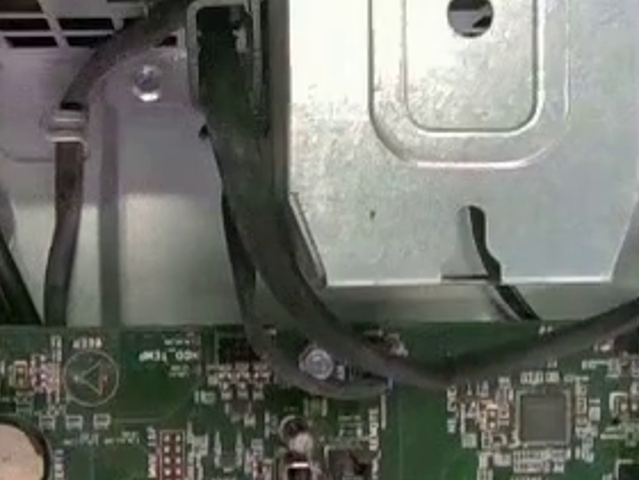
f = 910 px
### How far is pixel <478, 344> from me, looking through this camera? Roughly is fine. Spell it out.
two hundred nine millimetres

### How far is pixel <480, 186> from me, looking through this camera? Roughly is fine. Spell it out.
one hundred twenty-six millimetres

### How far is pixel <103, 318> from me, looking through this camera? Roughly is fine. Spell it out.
two hundred ten millimetres

